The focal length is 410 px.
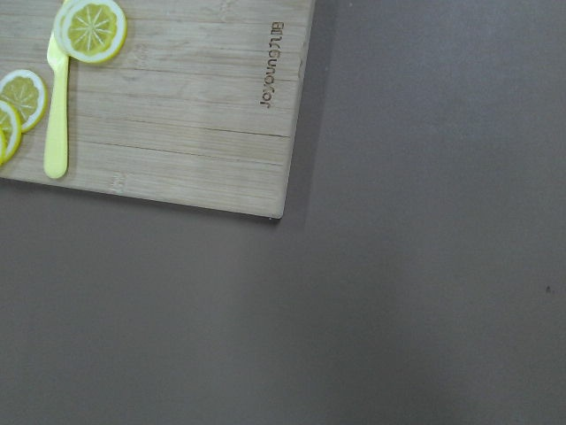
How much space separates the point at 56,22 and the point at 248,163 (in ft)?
0.714

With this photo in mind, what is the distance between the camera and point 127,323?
0.359m

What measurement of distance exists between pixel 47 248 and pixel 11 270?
4.5 centimetres

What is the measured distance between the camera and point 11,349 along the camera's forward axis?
383 mm

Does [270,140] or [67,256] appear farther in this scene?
[67,256]

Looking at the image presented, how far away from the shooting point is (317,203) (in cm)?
32.9

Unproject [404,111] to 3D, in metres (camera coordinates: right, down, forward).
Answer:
(0.094, -0.078, 0.318)

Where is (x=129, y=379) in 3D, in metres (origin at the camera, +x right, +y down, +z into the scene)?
(-0.134, 0.146, 0.355)

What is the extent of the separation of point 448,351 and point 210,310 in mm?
188

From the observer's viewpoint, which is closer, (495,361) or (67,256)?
(495,361)

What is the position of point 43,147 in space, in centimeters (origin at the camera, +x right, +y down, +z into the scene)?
(-21.7, -5.8, 36.9)

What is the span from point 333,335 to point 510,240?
5.84 inches

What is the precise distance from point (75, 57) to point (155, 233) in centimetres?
16.8

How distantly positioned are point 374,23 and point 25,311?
0.402 meters

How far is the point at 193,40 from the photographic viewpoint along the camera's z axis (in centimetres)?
34.4

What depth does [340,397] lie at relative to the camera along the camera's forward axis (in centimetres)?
31.5

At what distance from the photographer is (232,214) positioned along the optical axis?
1.128 ft

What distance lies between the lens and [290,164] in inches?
13.14

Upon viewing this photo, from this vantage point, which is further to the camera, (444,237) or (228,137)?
(228,137)

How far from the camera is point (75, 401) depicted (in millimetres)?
365

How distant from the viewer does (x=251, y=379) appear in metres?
0.332
